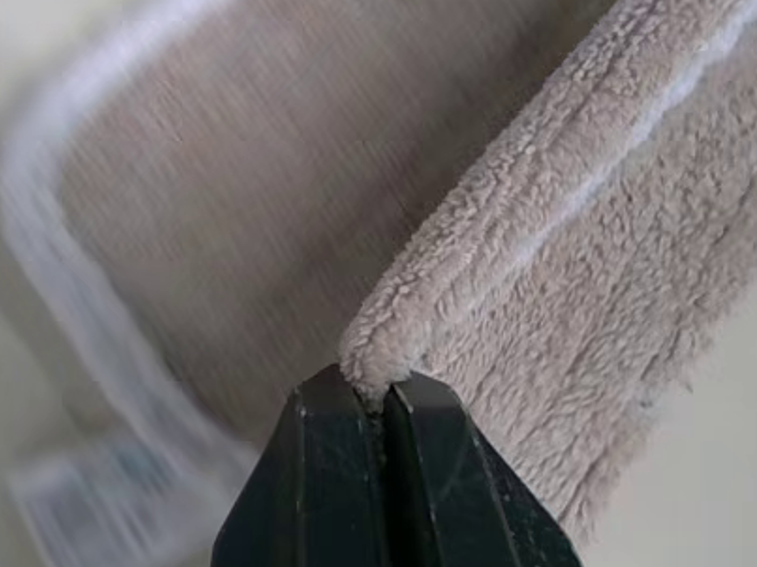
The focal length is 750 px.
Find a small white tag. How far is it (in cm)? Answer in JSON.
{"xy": [87, 509], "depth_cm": 12.6}
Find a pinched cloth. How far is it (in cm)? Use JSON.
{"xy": [528, 333], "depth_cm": 11.3}
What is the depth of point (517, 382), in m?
0.112
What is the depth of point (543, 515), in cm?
6.8
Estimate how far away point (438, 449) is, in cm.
7.2
